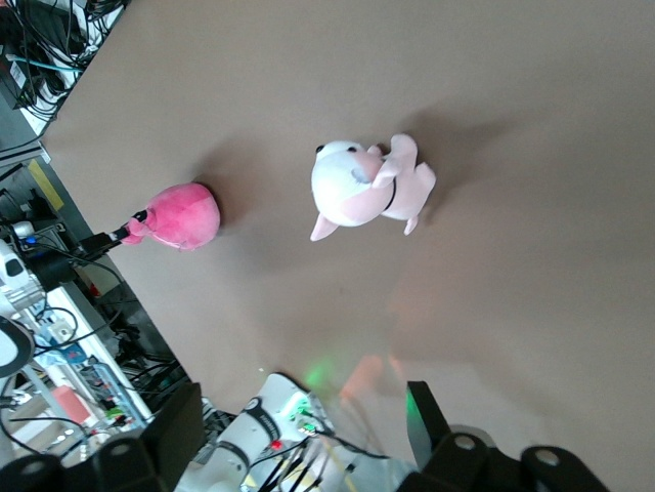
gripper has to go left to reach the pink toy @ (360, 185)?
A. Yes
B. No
B
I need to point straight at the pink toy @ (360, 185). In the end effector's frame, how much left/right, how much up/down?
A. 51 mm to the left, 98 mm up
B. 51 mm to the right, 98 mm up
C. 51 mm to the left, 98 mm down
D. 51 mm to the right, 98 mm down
B
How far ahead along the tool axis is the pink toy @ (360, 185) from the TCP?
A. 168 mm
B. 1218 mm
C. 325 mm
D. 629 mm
C
